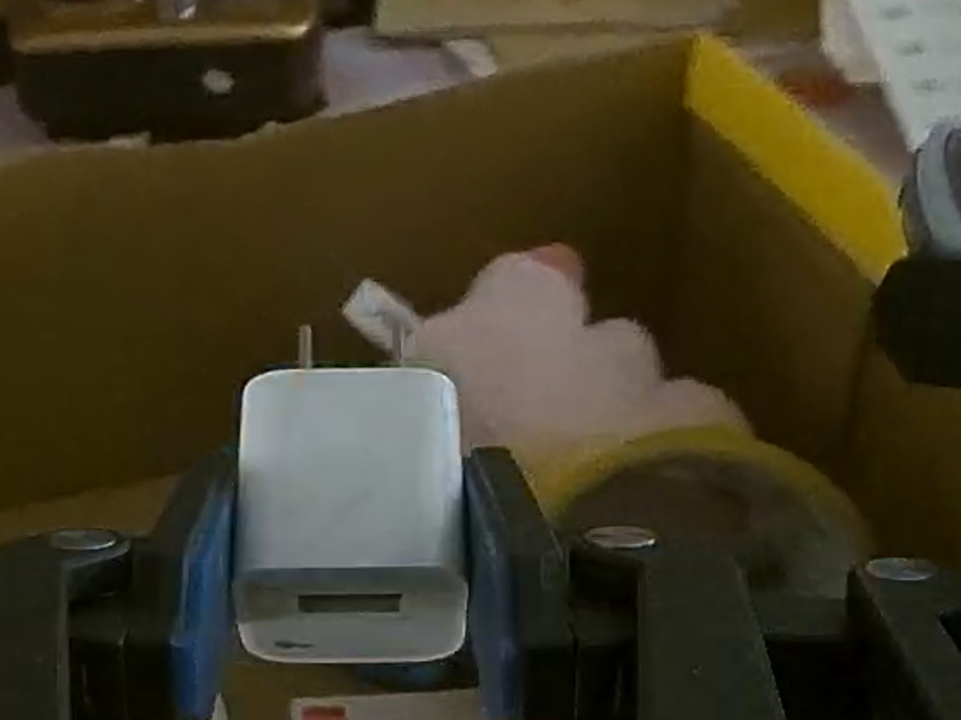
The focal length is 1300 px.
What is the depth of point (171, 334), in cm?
35.2
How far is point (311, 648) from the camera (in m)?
0.14
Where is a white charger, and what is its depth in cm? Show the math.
Pixel: (353, 456)
Endpoints: (350, 368), (350, 663)
Size in the image = 663 - 368 = 295 px
Real size: about 3.4 cm
Depth = focal length * real size / size in the image = 1300 * 3.4 / 295 = 15.0 cm
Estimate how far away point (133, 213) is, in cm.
33.1
